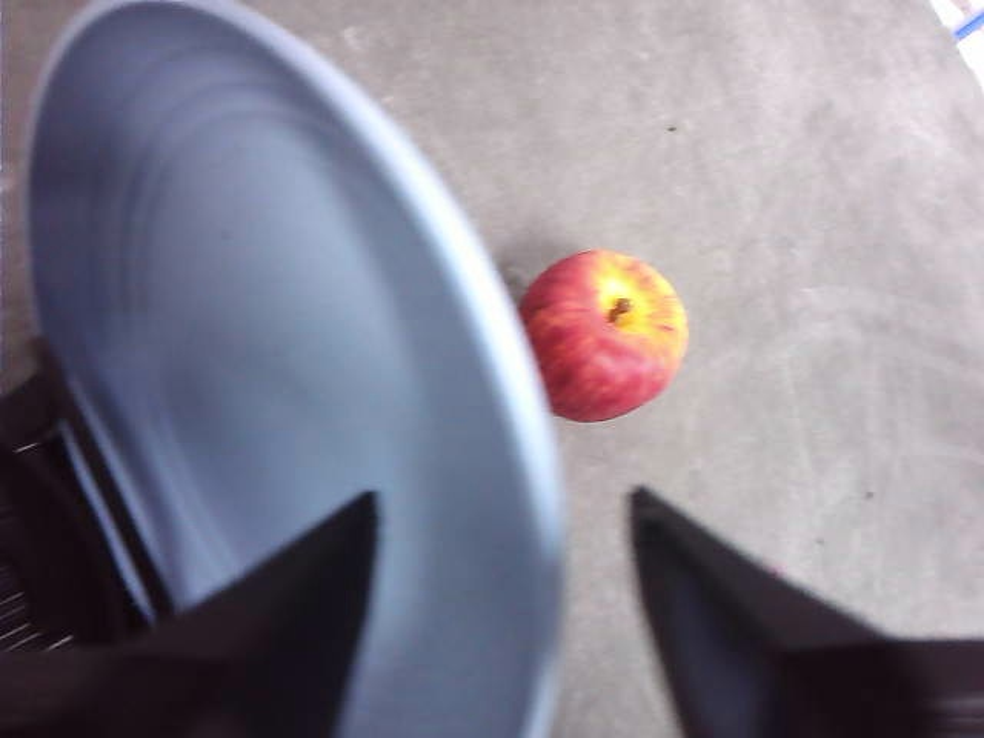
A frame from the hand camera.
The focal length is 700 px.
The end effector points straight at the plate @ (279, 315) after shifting 5.8 centimetres to the left and 2.2 centimetres up.
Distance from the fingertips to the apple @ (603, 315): 17.3 centimetres.
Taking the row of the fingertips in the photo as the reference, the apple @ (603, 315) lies above it.
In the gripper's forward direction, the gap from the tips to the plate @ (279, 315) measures 6.6 centimetres.
